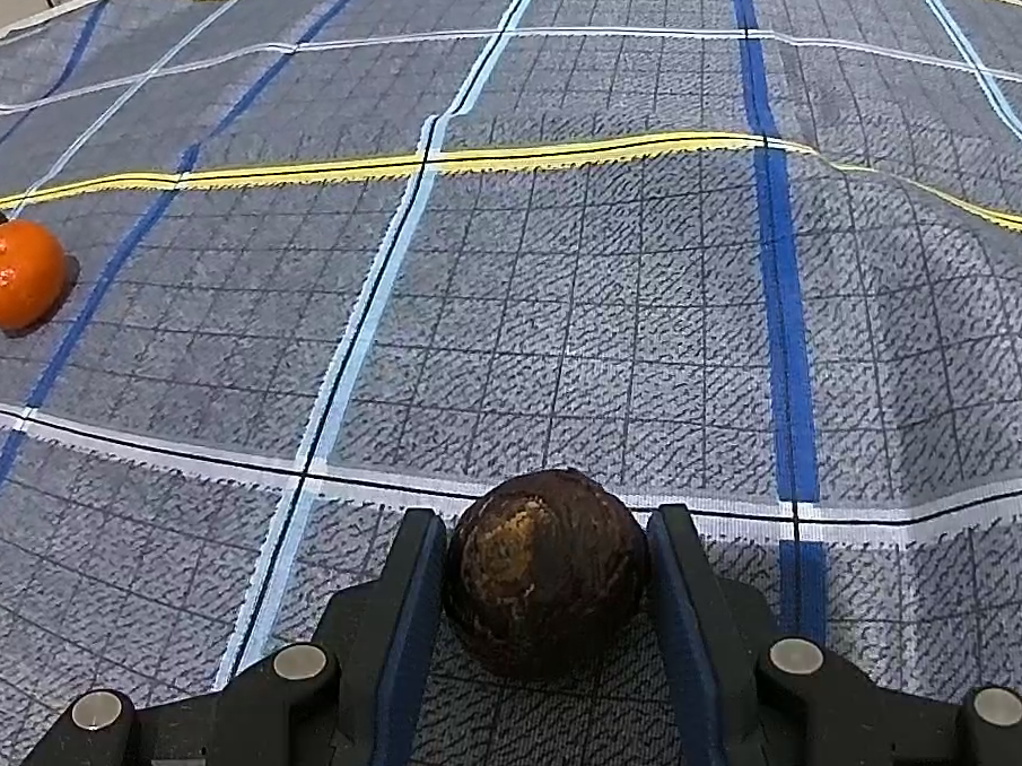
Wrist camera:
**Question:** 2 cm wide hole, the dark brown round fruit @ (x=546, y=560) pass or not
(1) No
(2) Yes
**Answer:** (1)

